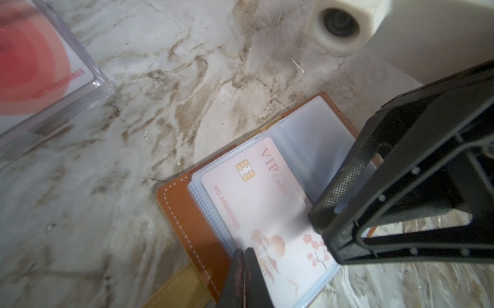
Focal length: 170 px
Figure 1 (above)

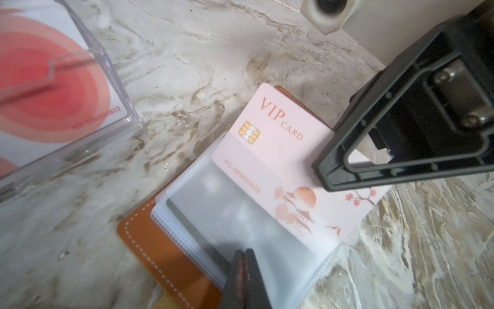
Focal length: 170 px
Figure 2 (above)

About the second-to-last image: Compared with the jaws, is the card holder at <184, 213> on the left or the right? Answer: Left.
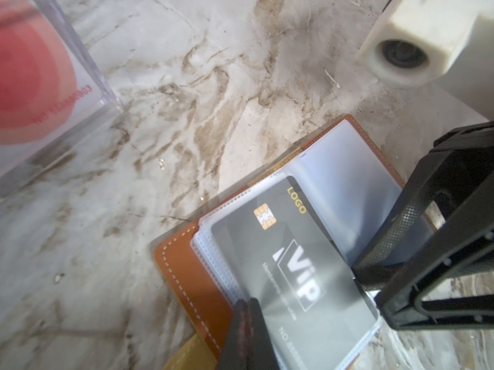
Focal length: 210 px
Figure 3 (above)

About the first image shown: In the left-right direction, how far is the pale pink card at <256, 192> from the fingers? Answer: Right 0.9 cm.
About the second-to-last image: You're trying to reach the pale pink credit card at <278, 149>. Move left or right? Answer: Right.
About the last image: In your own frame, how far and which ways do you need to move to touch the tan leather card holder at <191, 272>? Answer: Left 2.5 cm; up 1.3 cm; forward 1.2 cm.
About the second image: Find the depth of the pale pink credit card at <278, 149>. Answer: 9.6 cm.
